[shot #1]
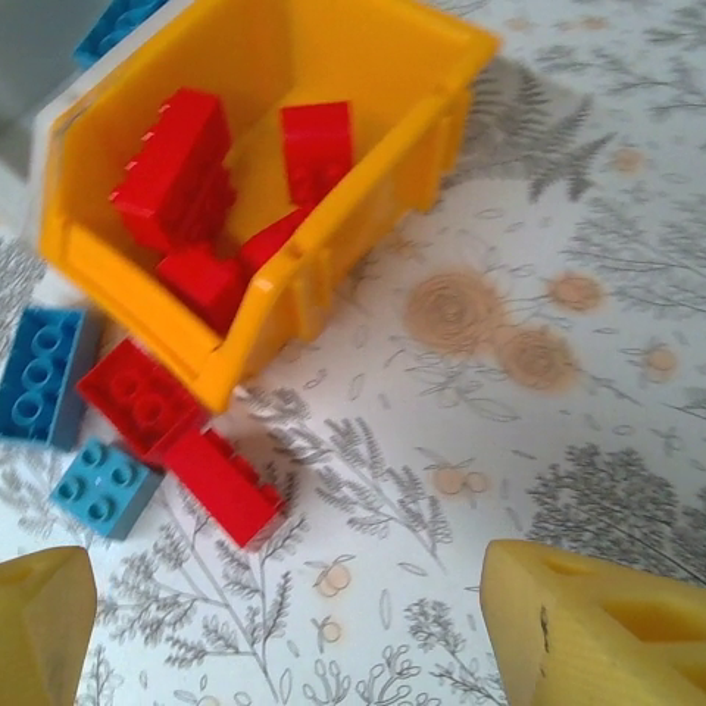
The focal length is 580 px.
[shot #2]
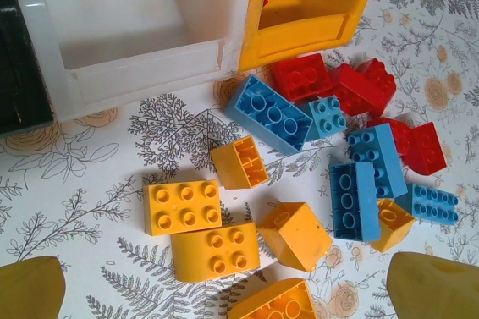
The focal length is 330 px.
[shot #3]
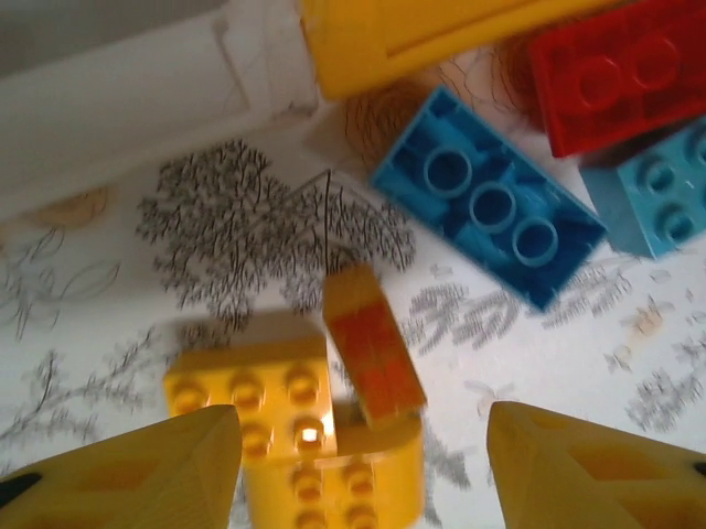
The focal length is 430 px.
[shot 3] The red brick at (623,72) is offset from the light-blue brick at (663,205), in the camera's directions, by 1.8 centimeters left, 3.4 centimeters up and 1.0 centimeters back.
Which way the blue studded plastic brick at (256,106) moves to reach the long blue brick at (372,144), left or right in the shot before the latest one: right.
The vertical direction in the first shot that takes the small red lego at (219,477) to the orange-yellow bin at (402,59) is up.
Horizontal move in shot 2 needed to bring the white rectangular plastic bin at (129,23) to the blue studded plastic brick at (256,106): right.
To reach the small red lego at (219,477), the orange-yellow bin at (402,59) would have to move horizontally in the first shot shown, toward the left.
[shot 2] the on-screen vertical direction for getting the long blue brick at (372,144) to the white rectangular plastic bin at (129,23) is up
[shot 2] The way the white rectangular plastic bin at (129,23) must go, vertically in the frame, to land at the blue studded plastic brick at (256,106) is down.
